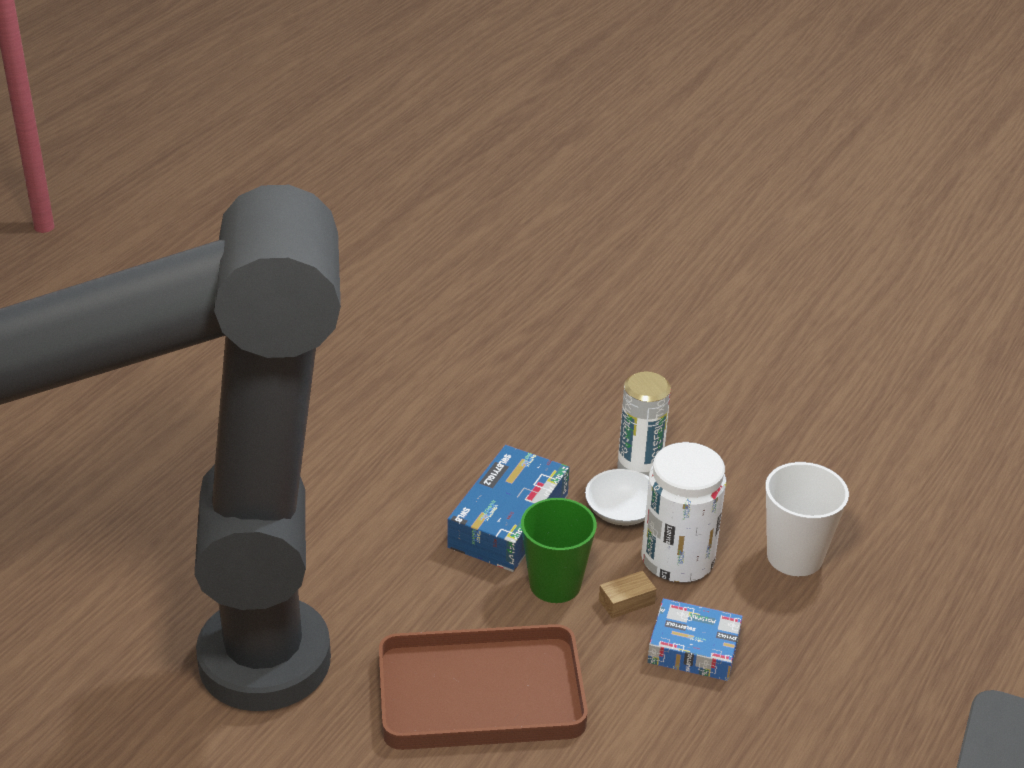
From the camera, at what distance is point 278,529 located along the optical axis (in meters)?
1.533

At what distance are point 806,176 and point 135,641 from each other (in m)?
1.276

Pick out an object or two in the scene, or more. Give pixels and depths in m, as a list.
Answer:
- jar (683, 512): 1.743 m

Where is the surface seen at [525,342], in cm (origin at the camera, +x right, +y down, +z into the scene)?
(1.8, -5.4, 215.0)

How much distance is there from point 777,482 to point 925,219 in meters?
0.748

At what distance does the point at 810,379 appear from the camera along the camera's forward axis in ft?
6.899

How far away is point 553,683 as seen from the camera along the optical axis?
5.553ft

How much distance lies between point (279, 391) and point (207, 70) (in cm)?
140.4

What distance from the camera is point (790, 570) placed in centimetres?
182.1

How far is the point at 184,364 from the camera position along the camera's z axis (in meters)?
2.098

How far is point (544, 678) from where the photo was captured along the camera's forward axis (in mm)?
1698

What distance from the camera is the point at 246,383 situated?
1437 mm

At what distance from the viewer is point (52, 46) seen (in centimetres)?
276.3

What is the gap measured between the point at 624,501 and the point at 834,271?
579 millimetres

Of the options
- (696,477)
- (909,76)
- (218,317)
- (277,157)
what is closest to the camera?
(218,317)

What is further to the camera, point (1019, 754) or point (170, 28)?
point (170, 28)

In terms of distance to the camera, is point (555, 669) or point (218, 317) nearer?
point (218, 317)

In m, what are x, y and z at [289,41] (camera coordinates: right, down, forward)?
(-0.377, -0.581, 2.797)
